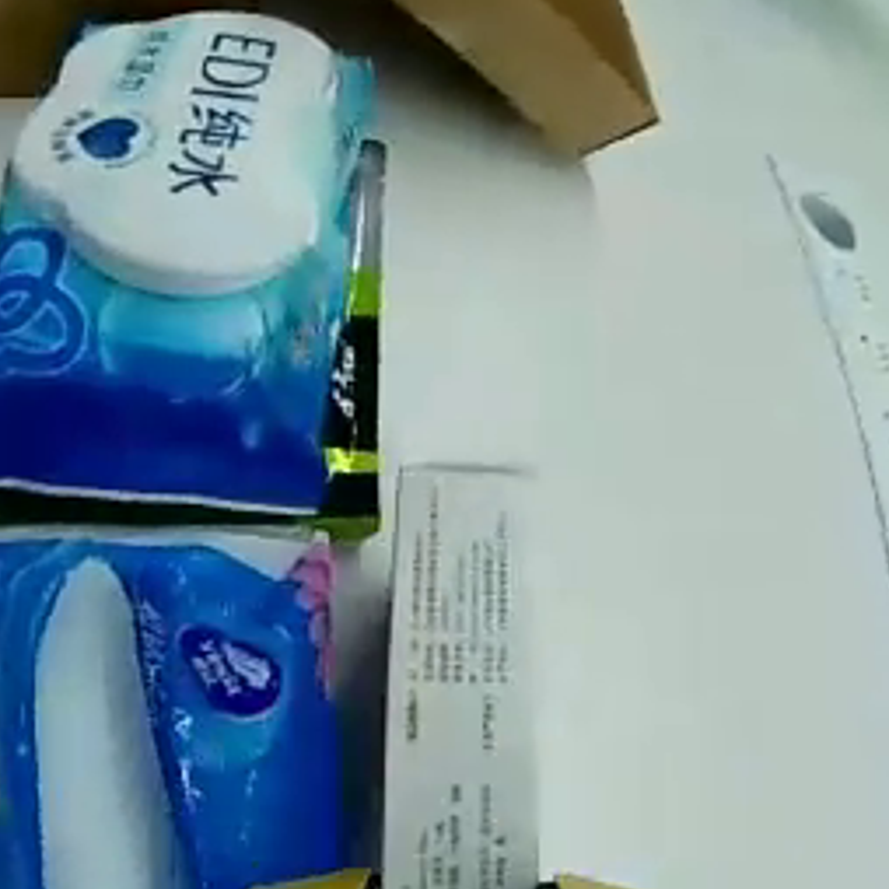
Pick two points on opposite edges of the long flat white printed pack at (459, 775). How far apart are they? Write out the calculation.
True size: about 2.6 cm
Edge pixels: (385, 774), (535, 777)
Size in the image = sqrt((535 - 385)^2 + (777 - 774)^2) = 150 px
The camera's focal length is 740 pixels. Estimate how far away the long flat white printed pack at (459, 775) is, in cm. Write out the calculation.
Depth = focal length * true size / size in the image = 740 * 2.6 / 150 = 12.8 cm
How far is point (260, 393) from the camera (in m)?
0.15
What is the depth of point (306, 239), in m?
0.14
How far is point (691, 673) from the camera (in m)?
0.22
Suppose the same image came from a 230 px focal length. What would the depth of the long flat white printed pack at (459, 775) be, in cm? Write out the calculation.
Depth = focal length * true size / size in the image = 230 * 2.6 / 150 = 4.0 cm
